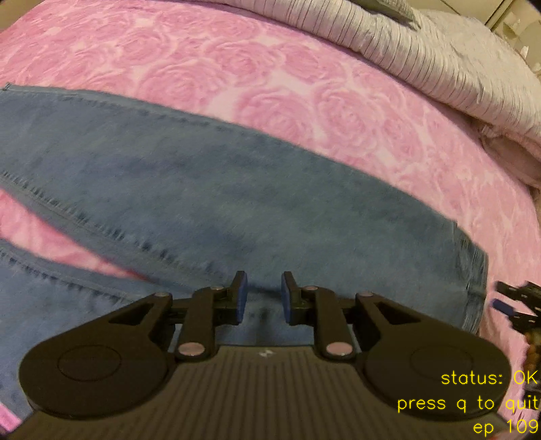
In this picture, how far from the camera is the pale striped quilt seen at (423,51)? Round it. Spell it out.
Thirty-eight centimetres.
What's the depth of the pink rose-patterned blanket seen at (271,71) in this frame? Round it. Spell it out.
Thirty-five centimetres.
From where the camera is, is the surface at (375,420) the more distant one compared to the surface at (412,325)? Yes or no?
No.
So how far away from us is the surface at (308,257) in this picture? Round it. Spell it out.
Twenty-four centimetres.
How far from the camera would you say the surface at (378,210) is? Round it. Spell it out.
Twenty-nine centimetres.
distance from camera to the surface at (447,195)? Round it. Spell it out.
Thirty-seven centimetres.
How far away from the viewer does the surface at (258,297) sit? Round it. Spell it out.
Twenty-two centimetres.
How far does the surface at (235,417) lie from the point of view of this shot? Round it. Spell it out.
Four centimetres.
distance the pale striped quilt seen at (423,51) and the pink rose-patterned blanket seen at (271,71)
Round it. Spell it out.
Thirty-six centimetres.
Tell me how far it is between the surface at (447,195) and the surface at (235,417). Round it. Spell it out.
Forty-seven centimetres.
